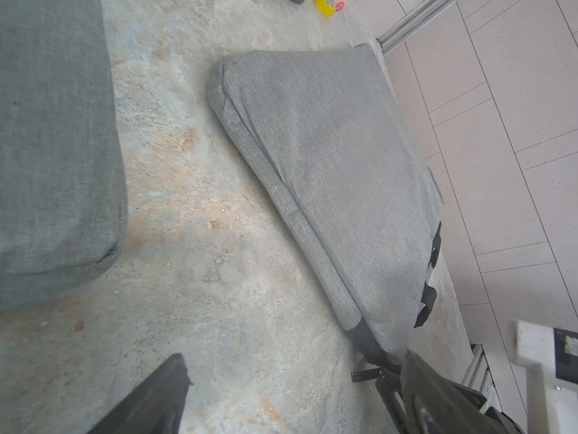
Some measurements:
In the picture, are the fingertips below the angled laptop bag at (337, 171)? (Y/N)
Y
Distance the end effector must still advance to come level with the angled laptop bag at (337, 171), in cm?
18.4 centimetres
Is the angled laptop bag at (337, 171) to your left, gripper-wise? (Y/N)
N
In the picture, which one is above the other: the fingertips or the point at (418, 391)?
the fingertips
